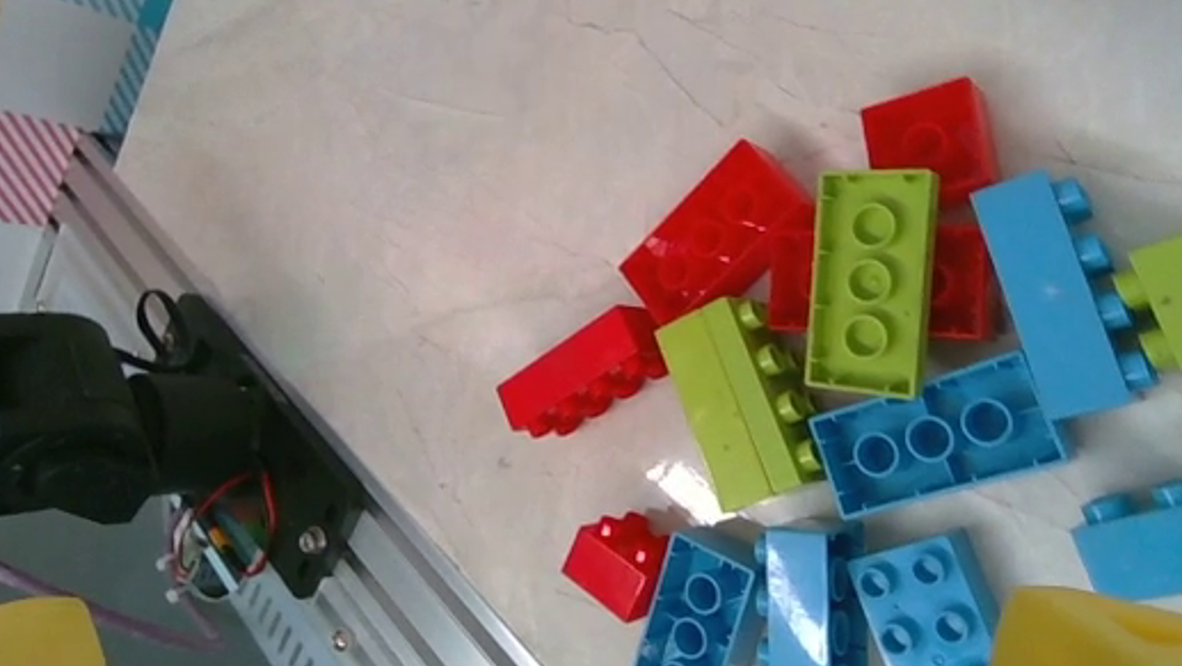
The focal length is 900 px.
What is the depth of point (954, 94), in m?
0.26
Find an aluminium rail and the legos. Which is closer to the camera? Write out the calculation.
Aluminium rail: pixel (403, 662), depth ≈ 41.1 cm
Legos: pixel (885, 387), depth ≈ 25.8 cm
Compare the depths: 25.8 < 41.1
Closer: legos
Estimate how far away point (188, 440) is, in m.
0.43
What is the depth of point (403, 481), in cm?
42.0
